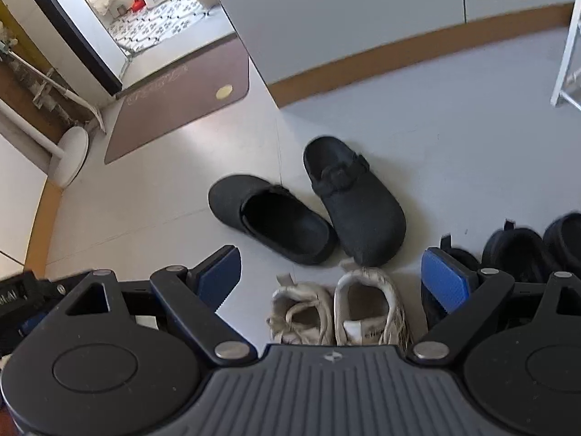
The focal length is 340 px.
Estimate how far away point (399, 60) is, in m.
0.77
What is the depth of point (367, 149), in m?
0.69
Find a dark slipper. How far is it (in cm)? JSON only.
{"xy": [263, 209], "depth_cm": 61.0}
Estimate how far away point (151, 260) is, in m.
0.69
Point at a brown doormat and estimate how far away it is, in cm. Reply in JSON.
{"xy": [212, 78], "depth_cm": 102.4}
